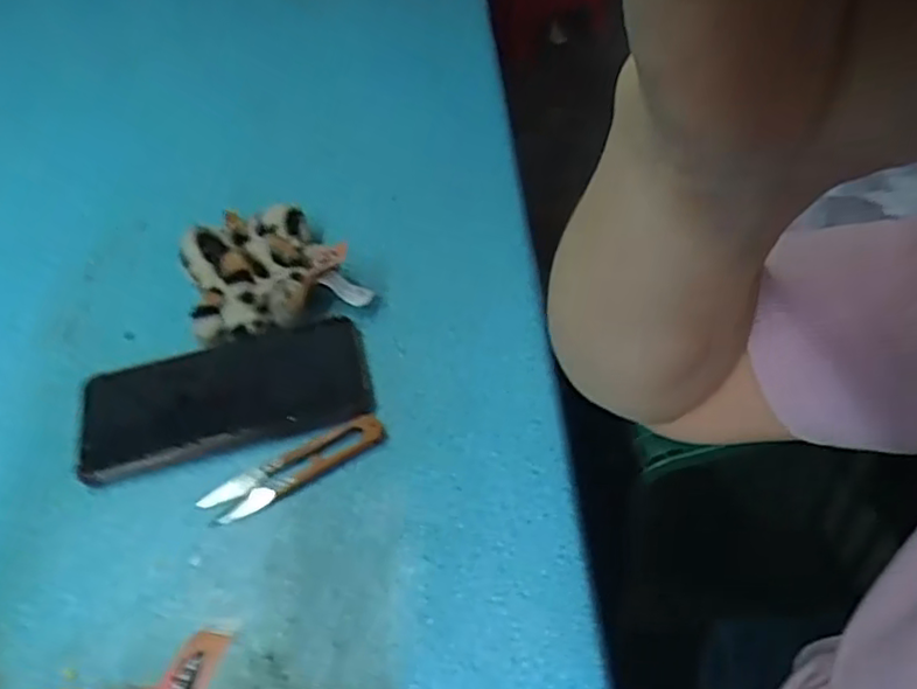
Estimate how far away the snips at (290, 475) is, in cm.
43.4
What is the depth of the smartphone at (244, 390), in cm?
46.6
